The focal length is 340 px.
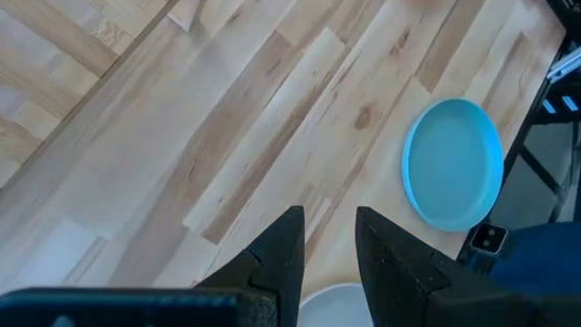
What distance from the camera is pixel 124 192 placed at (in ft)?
1.091

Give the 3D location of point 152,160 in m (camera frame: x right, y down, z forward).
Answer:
(-0.135, -0.003, 0.342)

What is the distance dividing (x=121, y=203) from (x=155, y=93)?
111 mm

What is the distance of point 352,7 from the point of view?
42.7cm

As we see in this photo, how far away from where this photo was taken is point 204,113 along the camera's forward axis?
36.0cm

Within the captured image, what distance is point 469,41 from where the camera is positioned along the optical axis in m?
0.506

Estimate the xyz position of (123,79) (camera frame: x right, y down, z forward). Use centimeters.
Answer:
(-15.9, -7.9, 33.0)

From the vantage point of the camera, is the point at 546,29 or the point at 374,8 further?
the point at 546,29

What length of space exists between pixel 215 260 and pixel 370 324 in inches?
8.95

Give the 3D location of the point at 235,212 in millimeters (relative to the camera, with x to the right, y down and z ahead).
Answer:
(-59, 53, 374)

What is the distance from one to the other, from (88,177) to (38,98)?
0.175 m

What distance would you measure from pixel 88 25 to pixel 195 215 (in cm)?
22.2

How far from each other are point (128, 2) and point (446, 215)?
0.464 meters

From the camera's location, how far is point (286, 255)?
0.234 ft

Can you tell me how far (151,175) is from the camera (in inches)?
13.45

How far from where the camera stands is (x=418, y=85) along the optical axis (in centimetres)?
46.9

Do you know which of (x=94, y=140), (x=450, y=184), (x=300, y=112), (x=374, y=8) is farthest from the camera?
(x=450, y=184)

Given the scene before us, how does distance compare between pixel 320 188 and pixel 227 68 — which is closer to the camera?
pixel 227 68

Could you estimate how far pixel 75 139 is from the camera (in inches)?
12.45

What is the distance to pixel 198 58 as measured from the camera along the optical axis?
0.357 m

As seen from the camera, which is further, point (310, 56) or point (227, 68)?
point (310, 56)

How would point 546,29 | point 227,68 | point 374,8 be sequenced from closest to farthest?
point 227,68 → point 374,8 → point 546,29

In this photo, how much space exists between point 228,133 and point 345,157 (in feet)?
0.486
